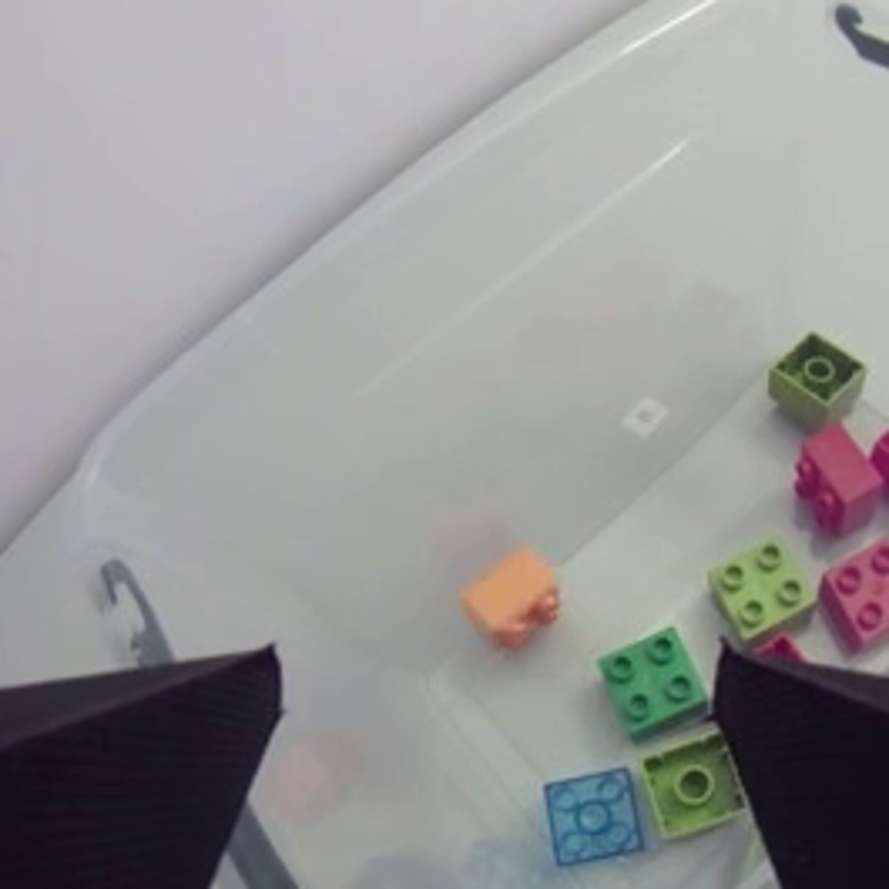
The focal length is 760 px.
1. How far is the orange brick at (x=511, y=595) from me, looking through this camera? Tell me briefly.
About 27.9cm.
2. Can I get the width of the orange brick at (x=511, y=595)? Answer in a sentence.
It measures about 3.5cm.
